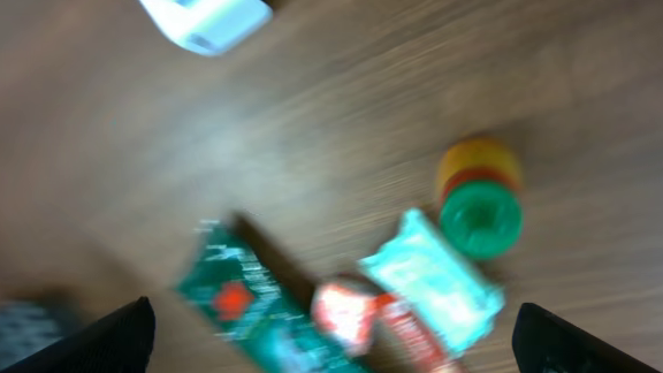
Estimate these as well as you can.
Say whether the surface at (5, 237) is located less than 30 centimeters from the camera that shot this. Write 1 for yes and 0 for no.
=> 0
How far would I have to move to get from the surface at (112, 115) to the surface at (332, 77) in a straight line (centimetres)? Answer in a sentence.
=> The distance separating the surface at (112, 115) and the surface at (332, 77) is roughly 29.3 centimeters.
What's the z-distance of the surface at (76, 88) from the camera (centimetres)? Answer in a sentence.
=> From the look of it, the surface at (76, 88) is 47.5 centimeters from the camera.
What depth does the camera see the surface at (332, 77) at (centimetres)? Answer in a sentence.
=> The surface at (332, 77) appears at a camera distance of 36.3 centimeters.
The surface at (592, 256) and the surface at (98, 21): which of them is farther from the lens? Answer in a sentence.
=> Comparing the surface at (98, 21) and the surface at (592, 256), the more distant object is the surface at (98, 21).
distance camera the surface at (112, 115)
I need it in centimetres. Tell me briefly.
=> The depth of the surface at (112, 115) is 46.4 centimeters.
